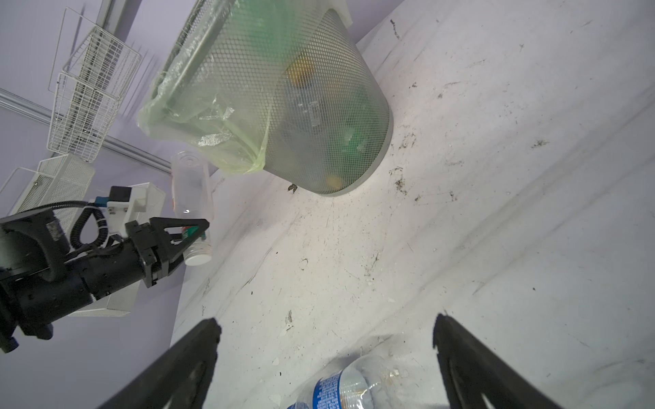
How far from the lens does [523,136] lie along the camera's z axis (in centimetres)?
26.2

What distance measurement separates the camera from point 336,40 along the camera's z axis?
269mm

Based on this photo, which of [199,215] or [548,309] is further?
[199,215]

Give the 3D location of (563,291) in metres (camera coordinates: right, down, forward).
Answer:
(0.213, 0.077, 0.204)

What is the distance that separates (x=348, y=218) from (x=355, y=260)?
0.220 ft

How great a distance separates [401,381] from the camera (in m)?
0.261

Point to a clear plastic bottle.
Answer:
(191, 191)

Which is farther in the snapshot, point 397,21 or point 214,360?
point 397,21

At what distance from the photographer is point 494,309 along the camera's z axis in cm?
23.0

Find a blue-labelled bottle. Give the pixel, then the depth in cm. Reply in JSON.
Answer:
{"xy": [339, 385], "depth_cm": 24.9}

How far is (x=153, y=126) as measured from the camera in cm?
22.4

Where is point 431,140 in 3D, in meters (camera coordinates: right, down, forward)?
(0.157, -0.080, 0.336)

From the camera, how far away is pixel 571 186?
223mm

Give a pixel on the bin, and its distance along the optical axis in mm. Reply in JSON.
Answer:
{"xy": [301, 106], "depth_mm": 261}

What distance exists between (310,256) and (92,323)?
25.19 inches

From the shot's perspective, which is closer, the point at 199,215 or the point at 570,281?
the point at 570,281

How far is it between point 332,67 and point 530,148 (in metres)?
0.238

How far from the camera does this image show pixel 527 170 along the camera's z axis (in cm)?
25.0

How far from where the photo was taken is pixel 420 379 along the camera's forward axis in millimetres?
251

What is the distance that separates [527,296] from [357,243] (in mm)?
202
